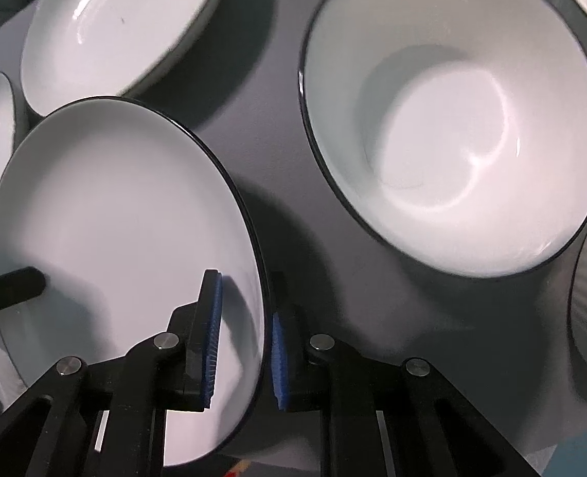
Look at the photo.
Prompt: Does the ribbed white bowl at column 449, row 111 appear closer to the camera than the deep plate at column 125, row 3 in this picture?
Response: Yes.

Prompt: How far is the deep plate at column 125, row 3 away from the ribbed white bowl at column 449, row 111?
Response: 21.4 centimetres.

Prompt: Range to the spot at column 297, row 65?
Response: 14.4 centimetres.

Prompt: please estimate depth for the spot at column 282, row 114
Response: 14.8 centimetres.

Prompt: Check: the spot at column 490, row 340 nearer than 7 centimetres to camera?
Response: No.

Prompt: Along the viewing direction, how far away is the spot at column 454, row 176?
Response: 12.9 centimetres.

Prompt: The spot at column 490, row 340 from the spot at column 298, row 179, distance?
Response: 13.3 centimetres.

